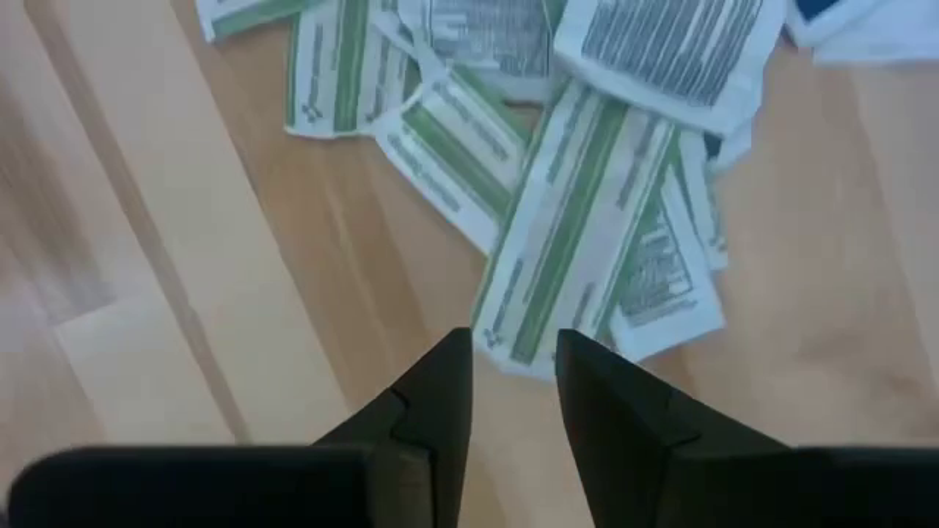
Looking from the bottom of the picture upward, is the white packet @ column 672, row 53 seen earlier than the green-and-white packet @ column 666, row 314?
no
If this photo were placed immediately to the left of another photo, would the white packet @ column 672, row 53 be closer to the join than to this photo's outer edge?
yes
